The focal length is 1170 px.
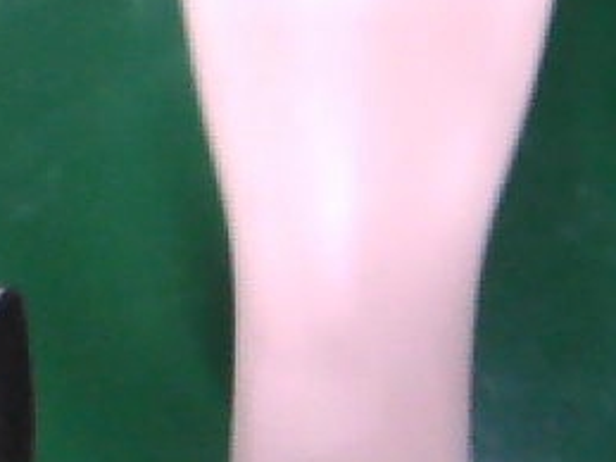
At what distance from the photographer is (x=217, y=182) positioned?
180mm

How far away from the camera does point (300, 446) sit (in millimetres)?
121

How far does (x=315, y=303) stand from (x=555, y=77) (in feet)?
0.245

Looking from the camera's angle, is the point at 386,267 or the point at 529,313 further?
the point at 529,313

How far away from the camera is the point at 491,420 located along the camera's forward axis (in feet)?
0.650

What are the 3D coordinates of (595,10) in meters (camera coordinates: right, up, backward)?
(0.042, 0.032, -0.170)

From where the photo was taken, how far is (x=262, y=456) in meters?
0.124

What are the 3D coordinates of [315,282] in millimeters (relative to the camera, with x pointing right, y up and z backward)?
(1, -5, -116)

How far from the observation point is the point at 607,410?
197 mm

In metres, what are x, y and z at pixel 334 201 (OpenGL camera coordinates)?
(0.003, 0.003, -0.113)

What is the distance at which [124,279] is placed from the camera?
0.187 m

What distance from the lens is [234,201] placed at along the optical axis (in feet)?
0.389

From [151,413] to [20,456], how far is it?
0.251 feet

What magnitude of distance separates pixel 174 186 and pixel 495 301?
0.054 m

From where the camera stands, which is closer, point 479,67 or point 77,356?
point 479,67

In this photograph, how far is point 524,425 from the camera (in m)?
0.198

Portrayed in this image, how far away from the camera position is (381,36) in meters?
0.109

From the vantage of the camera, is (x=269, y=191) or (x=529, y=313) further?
(x=529, y=313)

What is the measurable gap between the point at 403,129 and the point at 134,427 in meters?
0.102

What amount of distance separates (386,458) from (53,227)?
8.1 centimetres
